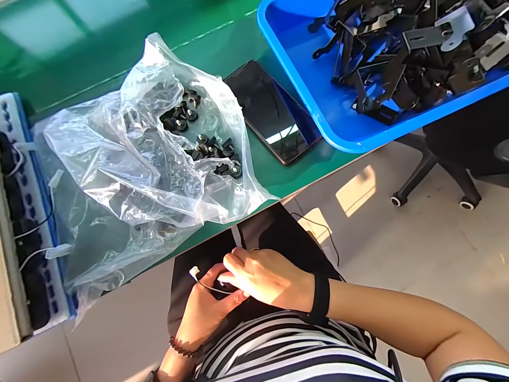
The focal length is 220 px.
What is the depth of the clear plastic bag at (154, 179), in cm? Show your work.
Opposite edges: (156, 33), (76, 326)
Physical span ≈ 36.7 cm
Apparent span = √((156 − 76)² + (326 − 33)²) = 304 px
Distance from the camera = focal length × physical span / apparent span = 220 × 36.7 / 304 = 26.6 cm
